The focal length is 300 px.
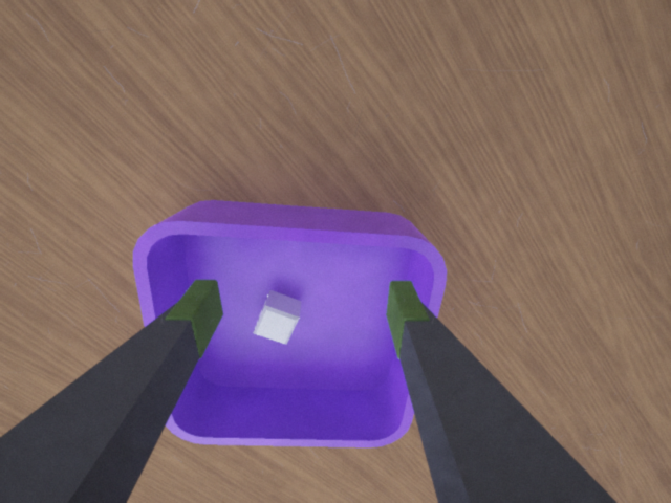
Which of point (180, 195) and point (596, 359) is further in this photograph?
point (596, 359)

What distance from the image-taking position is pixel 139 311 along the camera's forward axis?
0.173 metres

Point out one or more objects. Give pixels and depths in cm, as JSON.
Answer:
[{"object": "tray", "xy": [331, 335], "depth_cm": 18.0}, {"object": "block", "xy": [278, 316], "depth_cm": 15.2}]

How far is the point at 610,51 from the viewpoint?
0.132m

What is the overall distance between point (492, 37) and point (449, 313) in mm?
141

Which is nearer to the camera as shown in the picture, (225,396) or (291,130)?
(291,130)

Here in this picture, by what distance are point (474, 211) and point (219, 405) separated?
18.5cm

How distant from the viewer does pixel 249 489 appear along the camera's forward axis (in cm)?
23.7

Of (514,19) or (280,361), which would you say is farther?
(280,361)

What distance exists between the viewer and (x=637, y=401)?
21.6 centimetres

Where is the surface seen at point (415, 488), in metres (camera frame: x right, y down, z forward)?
(0.066, 0.196, 0.245)

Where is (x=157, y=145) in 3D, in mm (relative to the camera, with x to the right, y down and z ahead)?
(-84, -50, 140)

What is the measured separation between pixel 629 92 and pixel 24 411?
393mm

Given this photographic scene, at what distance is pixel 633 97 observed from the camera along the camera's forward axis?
140 mm

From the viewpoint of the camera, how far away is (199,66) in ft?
0.421

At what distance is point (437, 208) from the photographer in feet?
0.512

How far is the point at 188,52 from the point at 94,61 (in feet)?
0.131

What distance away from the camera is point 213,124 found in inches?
5.40
